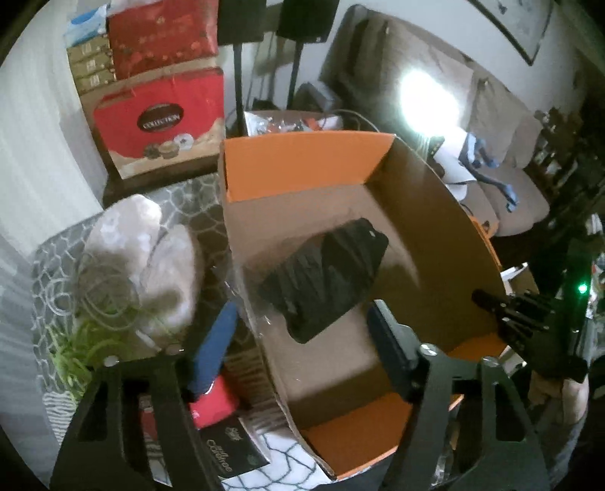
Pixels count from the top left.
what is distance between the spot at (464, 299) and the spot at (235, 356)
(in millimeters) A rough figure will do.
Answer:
273
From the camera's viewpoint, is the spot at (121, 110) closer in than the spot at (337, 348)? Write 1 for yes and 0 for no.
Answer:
0
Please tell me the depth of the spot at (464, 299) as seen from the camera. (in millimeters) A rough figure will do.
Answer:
235
